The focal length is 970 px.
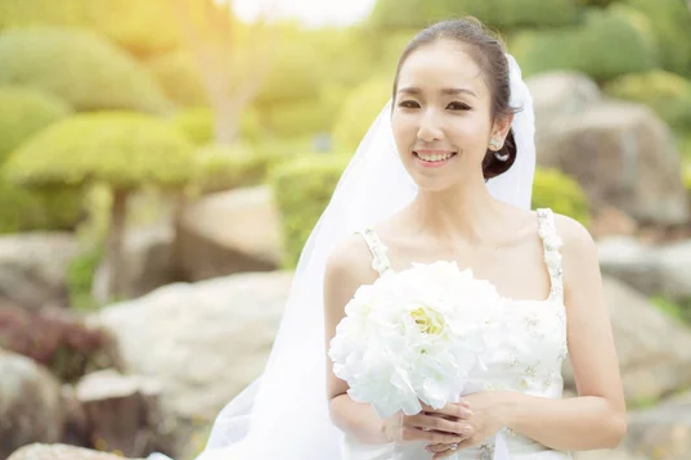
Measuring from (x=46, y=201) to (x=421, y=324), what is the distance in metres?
10.1

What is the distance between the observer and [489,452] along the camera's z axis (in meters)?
2.31

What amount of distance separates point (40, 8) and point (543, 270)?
14368 mm

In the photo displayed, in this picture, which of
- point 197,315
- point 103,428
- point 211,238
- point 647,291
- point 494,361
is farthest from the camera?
point 211,238

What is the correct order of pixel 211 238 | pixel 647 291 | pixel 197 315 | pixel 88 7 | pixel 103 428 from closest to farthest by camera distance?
pixel 103 428, pixel 197 315, pixel 647 291, pixel 211 238, pixel 88 7

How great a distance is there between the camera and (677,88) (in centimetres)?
1687

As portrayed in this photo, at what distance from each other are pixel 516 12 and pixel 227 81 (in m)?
4.87

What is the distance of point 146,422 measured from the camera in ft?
18.2

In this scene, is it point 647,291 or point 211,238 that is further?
point 211,238

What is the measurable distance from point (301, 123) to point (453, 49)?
16216 millimetres

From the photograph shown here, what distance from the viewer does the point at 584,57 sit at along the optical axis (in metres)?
14.6

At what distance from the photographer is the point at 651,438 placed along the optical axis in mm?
5455

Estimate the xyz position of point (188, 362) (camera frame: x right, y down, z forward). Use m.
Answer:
(-1.00, 0.85, 6.17)

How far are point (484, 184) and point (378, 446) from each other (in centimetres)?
72

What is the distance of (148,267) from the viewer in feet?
35.9

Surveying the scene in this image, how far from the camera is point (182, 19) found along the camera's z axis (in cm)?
1553

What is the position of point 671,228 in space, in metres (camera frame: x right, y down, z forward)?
(3.73, -0.02, 11.12)

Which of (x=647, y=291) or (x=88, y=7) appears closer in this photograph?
(x=647, y=291)

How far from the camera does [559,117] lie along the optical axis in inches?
424

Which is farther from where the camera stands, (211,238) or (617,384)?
(211,238)

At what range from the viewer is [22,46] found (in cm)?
1307

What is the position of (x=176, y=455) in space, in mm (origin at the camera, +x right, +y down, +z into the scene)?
(-981, 1313, 5629)

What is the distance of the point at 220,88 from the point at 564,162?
688cm
